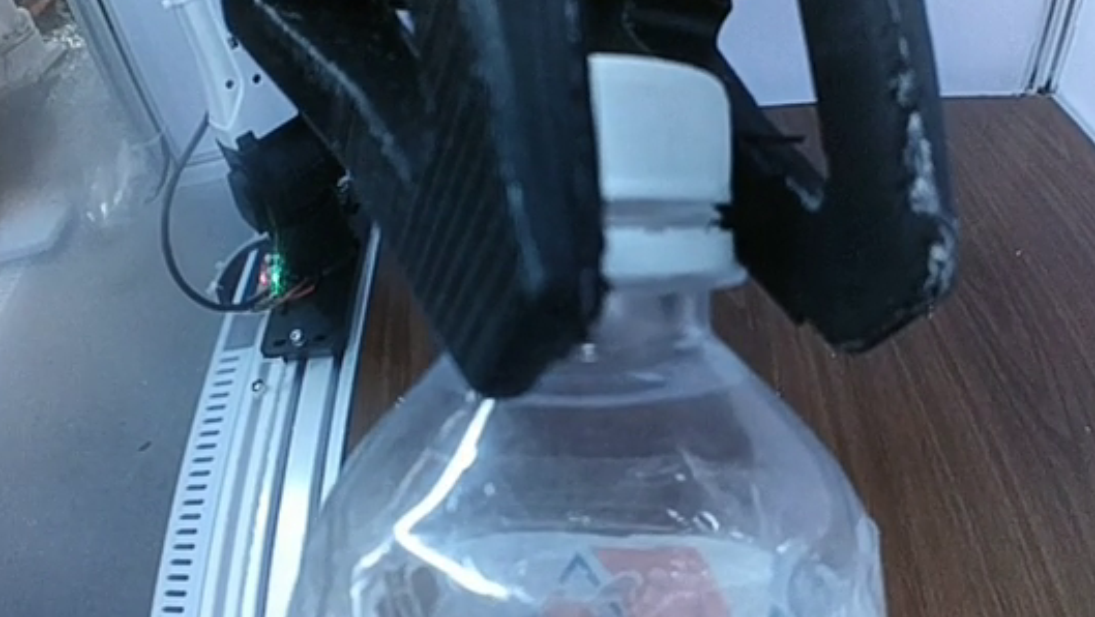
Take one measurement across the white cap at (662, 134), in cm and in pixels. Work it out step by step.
Physical size ≈ 1.9 cm
Opposite edges: (657, 58), (673, 275)
Size in pixels = √((673 − 657)² + (275 − 58)²) = 218 px
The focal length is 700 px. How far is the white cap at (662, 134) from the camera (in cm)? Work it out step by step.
Distance from the camera = focal length × physical size / size in pixels = 700 × 1.9 / 218 = 6.1 cm
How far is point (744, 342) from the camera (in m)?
0.463
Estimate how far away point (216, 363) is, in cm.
46.9
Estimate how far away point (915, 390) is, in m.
0.430
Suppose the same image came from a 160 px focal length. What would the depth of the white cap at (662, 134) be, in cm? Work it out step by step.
Distance from the camera = focal length × physical size / size in pixels = 160 × 1.9 / 218 = 1.4 cm
